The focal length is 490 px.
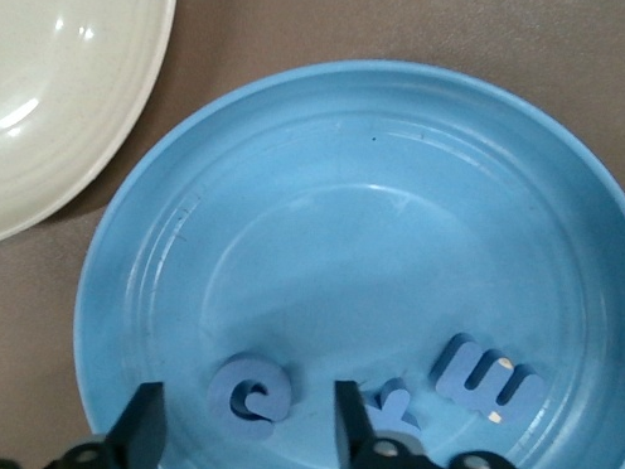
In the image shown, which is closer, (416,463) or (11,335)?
(416,463)

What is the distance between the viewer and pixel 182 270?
180mm

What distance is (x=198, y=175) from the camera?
0.554 ft

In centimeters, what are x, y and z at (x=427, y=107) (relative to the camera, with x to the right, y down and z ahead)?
(3.7, -4.1, 16.0)

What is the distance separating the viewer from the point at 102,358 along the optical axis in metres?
0.172

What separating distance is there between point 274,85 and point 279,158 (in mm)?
31

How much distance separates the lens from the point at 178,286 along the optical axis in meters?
0.182

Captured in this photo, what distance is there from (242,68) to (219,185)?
4.4 cm

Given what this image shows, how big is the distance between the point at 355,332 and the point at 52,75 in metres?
0.147

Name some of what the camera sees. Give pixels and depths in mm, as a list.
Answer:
- blue plate [378, 174]: 177 mm

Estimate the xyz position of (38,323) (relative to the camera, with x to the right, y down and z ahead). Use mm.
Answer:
(-113, 37, 193)

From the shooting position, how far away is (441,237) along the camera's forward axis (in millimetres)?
182

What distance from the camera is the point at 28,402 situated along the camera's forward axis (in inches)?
7.90

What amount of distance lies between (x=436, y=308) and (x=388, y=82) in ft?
0.280

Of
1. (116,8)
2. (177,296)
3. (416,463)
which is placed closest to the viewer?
(416,463)

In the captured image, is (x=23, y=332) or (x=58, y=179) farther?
(x=23, y=332)

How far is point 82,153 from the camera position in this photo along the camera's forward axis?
0.161m

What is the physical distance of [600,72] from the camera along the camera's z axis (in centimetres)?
17.6
